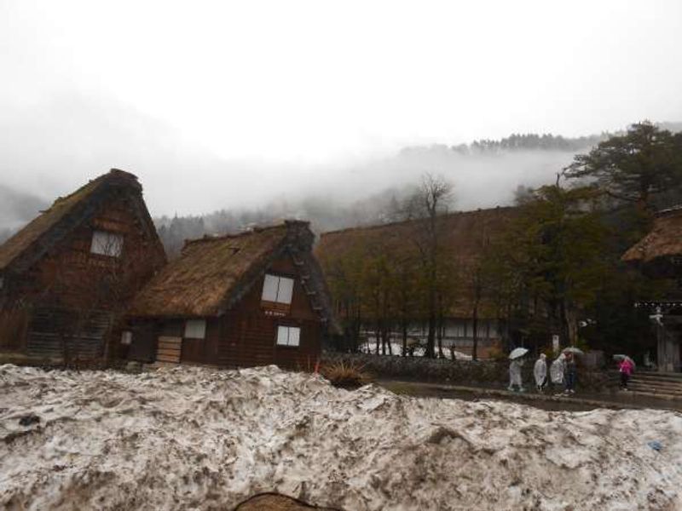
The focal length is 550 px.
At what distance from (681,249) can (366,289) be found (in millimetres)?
16136

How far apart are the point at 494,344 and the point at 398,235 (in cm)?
1313

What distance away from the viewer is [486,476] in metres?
6.52

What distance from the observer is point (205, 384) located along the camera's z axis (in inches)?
356

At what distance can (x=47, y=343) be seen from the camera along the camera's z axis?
20.9 m

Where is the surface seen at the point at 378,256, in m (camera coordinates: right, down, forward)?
(2.29, 0.08, 34.22)

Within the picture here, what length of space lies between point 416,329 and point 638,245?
14976mm

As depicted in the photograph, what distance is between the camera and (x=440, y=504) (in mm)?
6207

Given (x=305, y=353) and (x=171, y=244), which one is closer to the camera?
(x=305, y=353)

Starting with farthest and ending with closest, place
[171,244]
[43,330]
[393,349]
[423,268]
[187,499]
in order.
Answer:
[171,244], [393,349], [423,268], [43,330], [187,499]

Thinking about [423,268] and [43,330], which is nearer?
[43,330]

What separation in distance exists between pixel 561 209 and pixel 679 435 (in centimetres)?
1987

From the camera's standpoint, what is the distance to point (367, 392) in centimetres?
884

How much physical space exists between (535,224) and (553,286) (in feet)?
10.1

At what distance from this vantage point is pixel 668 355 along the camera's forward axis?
1013 inches

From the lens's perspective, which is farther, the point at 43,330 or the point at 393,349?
the point at 393,349

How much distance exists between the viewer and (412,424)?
7.71 metres

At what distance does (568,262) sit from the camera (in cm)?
2581

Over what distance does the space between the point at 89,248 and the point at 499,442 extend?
2040 cm

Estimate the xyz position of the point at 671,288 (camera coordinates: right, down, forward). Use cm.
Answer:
(1559, 155, 2617)

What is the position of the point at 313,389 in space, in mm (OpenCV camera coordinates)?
(-465, 2253, 9305)

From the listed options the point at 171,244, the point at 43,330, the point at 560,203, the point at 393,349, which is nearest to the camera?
the point at 43,330

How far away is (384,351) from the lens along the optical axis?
34406 mm
